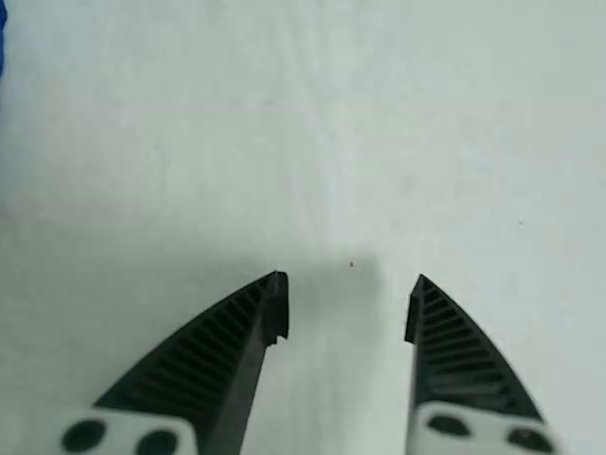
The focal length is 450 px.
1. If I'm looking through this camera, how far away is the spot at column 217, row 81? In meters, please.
0.128 m.
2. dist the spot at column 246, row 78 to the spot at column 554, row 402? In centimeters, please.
13.9 cm.
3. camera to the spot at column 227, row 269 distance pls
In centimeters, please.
12.9 cm.
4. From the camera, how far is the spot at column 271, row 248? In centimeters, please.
13.1 cm.
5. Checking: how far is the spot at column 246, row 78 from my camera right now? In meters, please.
0.129 m.
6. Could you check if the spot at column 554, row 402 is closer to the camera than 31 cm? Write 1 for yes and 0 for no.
1
